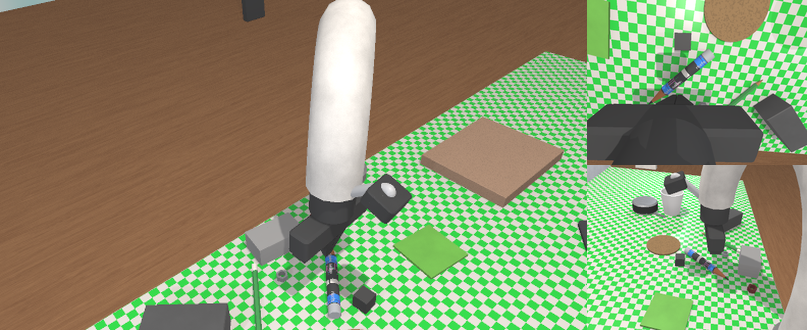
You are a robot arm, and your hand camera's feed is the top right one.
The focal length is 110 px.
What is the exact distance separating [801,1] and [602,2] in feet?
0.92

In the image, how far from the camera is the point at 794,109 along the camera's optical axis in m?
0.26

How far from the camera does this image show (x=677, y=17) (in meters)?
0.17

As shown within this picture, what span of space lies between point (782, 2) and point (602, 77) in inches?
12.06

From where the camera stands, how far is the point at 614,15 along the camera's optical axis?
15.4 cm

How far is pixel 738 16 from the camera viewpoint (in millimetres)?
173

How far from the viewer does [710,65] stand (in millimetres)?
202

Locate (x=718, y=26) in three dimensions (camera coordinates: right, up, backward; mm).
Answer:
(31, 84, -175)

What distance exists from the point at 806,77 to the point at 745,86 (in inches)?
4.39

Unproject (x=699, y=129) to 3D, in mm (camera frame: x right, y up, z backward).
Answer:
(1, -30, -73)

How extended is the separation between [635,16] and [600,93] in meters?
0.15

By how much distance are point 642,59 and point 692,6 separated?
11.2 centimetres

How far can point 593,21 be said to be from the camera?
0.15 metres

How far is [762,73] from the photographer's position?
0.22 meters

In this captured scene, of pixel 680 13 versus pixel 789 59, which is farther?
pixel 789 59

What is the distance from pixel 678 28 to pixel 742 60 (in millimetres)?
120

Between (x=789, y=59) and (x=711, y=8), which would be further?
(x=789, y=59)

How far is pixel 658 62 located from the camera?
0.19 m

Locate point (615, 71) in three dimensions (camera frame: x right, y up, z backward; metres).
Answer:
(-0.142, 0.019, -0.185)

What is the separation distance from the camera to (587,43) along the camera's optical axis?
15.9 cm
